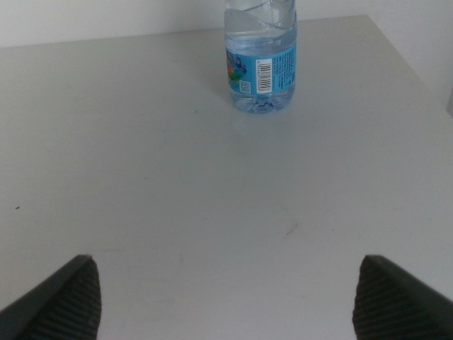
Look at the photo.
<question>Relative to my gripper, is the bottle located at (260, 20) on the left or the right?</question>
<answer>right</answer>
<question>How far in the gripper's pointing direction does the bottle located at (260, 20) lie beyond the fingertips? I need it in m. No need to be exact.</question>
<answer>0.28 meters</answer>
